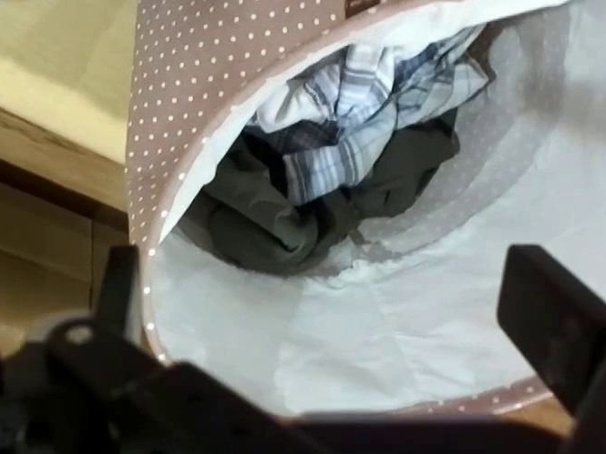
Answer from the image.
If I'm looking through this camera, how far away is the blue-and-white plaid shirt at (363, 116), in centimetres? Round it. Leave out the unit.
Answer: 63
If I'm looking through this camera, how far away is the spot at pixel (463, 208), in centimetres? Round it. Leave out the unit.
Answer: 72
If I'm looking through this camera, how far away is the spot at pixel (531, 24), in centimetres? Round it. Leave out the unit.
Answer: 65
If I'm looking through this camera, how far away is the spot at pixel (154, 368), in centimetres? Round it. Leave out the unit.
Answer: 10
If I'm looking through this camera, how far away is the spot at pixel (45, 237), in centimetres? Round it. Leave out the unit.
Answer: 115
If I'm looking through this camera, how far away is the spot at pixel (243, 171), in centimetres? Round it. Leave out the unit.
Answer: 62
